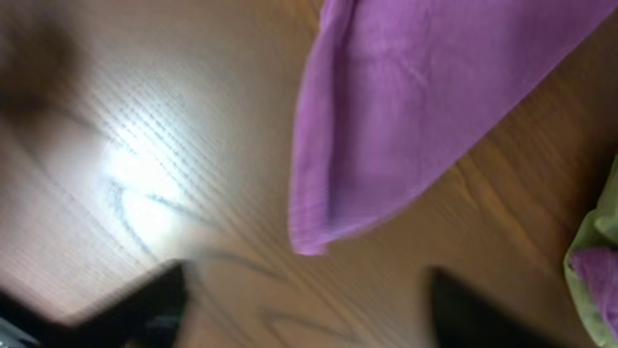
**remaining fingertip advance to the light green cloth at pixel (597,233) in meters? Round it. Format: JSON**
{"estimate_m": 0.17}

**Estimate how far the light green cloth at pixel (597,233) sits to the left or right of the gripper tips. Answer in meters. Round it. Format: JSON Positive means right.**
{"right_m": 0.27}

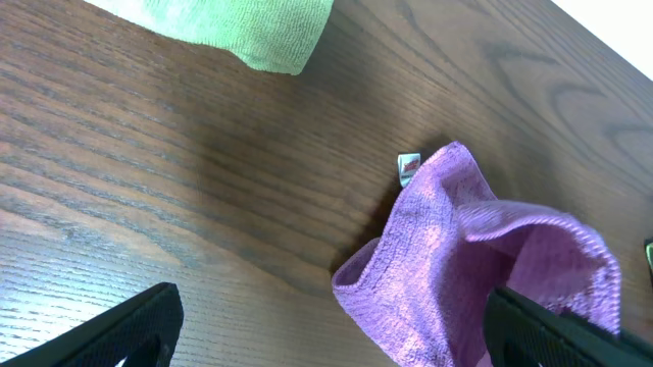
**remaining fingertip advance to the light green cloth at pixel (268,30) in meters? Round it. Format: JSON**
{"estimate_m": 0.14}

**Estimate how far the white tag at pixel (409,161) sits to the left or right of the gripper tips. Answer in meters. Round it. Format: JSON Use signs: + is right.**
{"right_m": 0.07}

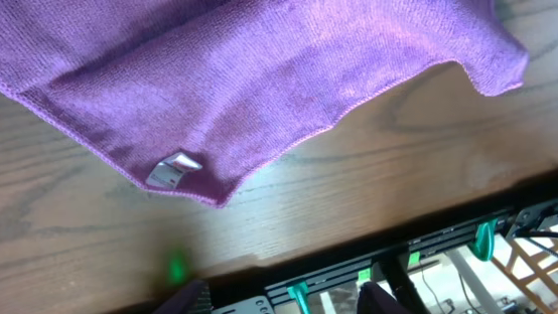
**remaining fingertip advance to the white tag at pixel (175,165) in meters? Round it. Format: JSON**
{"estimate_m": 0.14}

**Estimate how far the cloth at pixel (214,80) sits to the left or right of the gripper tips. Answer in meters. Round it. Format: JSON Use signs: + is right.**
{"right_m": -0.04}

